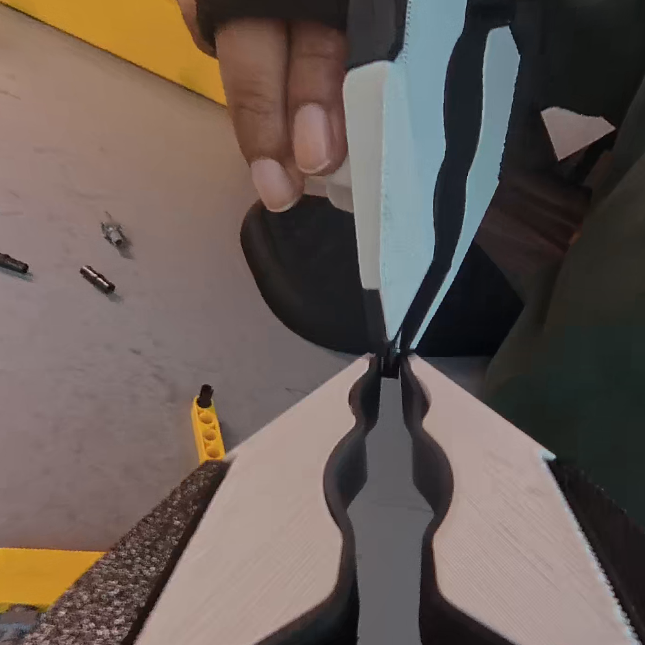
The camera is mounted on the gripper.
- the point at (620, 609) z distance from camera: 0.06 meters
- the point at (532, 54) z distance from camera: 0.18 meters
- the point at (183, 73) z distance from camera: 0.43 meters
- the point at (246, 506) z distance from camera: 0.09 meters
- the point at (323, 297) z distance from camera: 0.28 meters
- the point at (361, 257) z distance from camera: 0.14 meters
